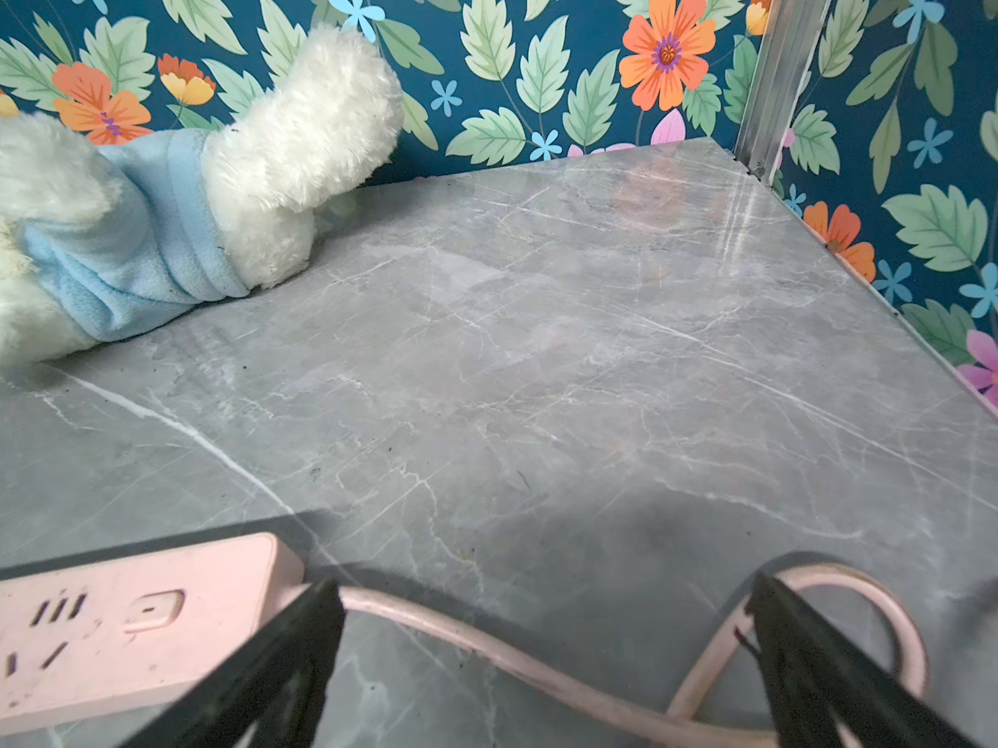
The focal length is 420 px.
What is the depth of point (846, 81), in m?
0.328
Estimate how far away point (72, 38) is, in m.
0.316
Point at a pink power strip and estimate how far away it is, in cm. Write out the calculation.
Pixel: (79, 642)
Endpoints: (91, 565), (119, 710)
Size in pixels = sqrt((119 - 91)**2 + (710 - 565)**2) = 148 px
True size ~ 5.1 cm
Depth = focal length * true size / size in pixels = 420 * 5.1 / 148 = 14.5 cm
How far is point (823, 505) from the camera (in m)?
0.179
